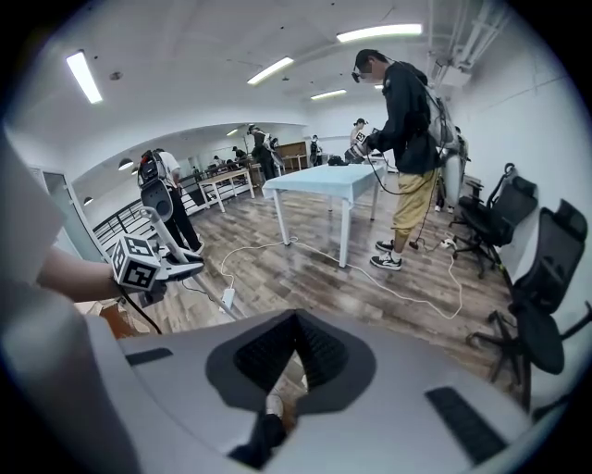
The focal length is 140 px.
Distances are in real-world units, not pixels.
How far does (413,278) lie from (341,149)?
17.667ft

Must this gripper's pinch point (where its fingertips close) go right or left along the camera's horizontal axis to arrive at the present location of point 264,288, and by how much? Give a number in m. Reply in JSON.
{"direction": "left", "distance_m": 0.284}

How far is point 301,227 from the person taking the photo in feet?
6.427

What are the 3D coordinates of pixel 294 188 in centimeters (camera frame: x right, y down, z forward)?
(-2.0, -42.0, 109.1)

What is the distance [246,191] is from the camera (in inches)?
169.29

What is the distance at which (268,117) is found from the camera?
373.3 cm

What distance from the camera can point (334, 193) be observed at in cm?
87.6

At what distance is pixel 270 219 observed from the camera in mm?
2285

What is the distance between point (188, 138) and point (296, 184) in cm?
495.2

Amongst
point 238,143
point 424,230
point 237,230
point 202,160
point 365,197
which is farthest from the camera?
point 238,143

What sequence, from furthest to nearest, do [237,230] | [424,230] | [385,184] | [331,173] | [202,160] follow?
[202,160] > [385,184] > [237,230] > [424,230] > [331,173]

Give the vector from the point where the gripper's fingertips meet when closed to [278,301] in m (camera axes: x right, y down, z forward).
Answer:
(-0.138, 0.436, 0.949)

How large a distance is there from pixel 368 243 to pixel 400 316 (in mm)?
873

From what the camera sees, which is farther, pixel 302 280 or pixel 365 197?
pixel 365 197

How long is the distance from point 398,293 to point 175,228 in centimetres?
248.4

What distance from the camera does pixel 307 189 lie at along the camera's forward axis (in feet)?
3.326

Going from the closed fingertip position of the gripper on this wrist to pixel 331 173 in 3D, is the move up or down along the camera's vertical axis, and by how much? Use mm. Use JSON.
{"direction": "up", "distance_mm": 641}

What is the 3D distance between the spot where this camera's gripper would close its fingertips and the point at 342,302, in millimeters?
1018

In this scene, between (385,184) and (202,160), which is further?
(202,160)

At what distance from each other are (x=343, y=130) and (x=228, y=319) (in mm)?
6174

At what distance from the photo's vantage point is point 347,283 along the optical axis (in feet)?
3.614

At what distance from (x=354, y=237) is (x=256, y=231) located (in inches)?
53.67

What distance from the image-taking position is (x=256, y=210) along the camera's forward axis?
2727 millimetres

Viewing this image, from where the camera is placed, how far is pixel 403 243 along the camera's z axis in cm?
96.4

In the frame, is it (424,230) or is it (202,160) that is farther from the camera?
(202,160)

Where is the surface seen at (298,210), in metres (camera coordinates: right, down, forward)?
(0.022, -0.528, 2.458)

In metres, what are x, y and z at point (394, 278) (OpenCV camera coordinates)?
(0.849, 0.332, 1.050)
